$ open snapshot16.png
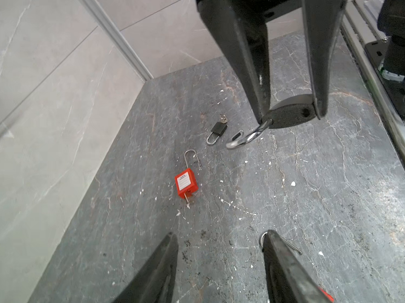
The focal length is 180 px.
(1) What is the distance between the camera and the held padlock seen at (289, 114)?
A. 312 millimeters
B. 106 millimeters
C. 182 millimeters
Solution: B
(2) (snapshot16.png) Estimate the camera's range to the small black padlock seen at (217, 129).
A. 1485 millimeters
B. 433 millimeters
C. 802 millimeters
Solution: B
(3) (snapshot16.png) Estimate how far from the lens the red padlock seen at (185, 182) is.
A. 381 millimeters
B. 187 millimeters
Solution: A
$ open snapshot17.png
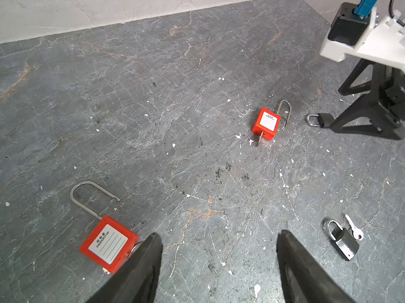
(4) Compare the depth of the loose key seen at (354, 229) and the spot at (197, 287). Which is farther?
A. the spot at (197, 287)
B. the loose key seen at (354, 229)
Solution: B
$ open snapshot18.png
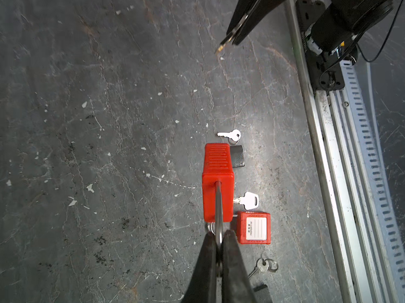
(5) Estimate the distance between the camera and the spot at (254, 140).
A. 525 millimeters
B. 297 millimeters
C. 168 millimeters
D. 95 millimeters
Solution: B
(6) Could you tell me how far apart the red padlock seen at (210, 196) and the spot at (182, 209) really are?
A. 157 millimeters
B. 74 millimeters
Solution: A
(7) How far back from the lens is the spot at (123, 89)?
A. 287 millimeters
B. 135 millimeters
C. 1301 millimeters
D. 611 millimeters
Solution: A
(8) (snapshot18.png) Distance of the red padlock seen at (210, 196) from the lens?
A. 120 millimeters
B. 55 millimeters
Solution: A
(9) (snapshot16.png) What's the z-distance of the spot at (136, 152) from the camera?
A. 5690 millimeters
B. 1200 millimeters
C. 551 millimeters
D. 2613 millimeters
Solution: C
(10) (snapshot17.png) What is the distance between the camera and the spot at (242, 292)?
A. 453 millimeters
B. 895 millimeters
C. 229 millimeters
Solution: C
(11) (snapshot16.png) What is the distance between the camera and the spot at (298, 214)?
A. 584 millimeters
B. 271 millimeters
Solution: B
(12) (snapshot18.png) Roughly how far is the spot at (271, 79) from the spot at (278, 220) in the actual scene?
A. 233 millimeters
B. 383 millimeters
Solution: A
